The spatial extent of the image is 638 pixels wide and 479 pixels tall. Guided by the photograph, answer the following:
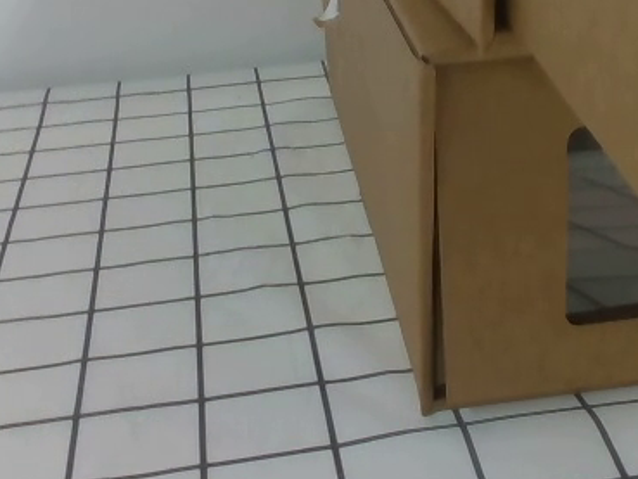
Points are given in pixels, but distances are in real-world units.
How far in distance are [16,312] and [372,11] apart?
187 mm

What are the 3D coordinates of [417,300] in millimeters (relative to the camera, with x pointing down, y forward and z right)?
(20, 346, 33)

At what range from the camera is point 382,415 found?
0.359 meters

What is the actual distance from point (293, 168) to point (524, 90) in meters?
0.244

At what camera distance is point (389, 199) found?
397 millimetres

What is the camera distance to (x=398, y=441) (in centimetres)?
34.7

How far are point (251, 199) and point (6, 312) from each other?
132 mm

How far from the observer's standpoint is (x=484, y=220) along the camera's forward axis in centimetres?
32.5

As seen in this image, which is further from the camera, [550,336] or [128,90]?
[128,90]

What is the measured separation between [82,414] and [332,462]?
3.64 inches

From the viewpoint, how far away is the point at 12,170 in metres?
0.551

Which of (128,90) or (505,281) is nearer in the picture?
(505,281)

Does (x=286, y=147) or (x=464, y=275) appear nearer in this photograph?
(x=464, y=275)

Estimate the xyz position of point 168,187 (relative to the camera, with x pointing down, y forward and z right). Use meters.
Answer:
(-0.026, 0.526, -0.075)

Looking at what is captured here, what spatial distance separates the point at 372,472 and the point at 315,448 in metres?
0.022

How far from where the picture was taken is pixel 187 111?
61.3 centimetres

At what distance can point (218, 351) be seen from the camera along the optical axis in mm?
398

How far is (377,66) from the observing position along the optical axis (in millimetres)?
399

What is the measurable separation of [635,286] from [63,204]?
0.907ft

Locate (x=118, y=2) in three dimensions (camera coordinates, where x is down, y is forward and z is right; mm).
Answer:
(-141, 634, -119)

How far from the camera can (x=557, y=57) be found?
0.265 metres
